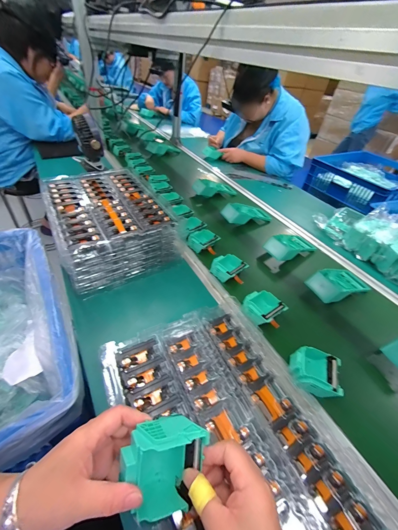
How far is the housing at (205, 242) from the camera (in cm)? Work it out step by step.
Edges: (189, 247), (212, 232)
Physical size ≈ 8.4 cm
Size in the image = √((212 − 189)² + (247 − 232)²) = 27 px
Focal length ≈ 230 px
Depth = focal length × physical size ÷ size in the image = 230 × 8.4 ÷ 27 = 71.6 cm
